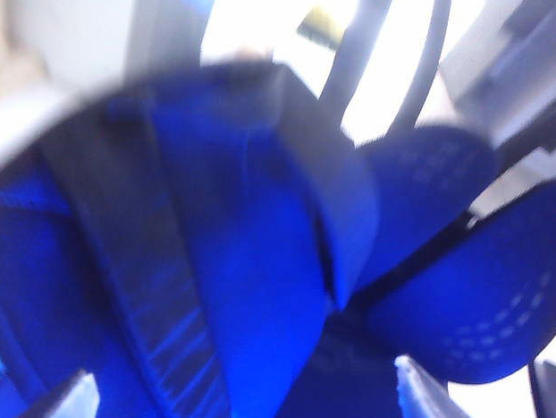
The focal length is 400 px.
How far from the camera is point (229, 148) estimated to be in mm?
321

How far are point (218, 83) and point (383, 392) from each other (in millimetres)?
560

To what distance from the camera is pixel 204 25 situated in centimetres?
30.3

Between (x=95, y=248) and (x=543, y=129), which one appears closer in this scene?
(x=95, y=248)

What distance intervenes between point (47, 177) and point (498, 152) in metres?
0.448

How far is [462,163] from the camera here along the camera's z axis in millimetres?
469

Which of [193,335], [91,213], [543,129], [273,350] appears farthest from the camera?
[543,129]

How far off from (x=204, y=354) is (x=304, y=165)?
158 mm

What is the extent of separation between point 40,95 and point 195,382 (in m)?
0.266

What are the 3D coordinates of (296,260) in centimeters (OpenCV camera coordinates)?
(1.9, 5.5, 42.8)

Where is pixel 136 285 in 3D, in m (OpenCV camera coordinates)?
(-0.081, 0.044, 0.234)

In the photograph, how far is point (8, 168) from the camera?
203 mm

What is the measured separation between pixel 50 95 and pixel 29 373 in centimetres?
22.9

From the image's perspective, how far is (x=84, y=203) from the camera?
0.687ft

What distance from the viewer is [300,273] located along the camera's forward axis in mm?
441

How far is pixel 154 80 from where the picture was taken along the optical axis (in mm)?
241

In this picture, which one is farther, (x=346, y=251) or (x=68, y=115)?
(x=346, y=251)

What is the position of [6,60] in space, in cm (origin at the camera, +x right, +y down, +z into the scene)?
(-22.0, -12.0, 33.3)

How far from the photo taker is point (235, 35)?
21.05 inches

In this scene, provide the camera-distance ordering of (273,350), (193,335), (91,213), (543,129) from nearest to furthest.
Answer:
(91,213) < (193,335) < (273,350) < (543,129)

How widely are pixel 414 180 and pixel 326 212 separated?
0.214 m

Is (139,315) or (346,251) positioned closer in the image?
(139,315)

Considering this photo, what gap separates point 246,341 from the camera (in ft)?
1.200
